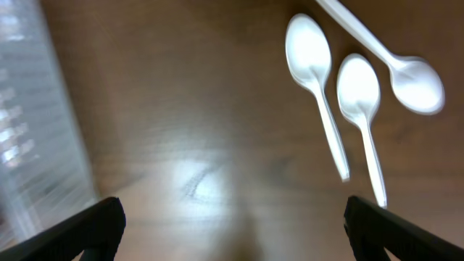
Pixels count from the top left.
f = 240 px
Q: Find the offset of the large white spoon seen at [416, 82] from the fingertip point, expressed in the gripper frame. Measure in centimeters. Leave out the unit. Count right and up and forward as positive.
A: (+17.2, +2.1, +14.4)
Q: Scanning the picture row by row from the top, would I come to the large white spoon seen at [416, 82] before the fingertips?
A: yes
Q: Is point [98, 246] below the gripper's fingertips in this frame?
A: yes
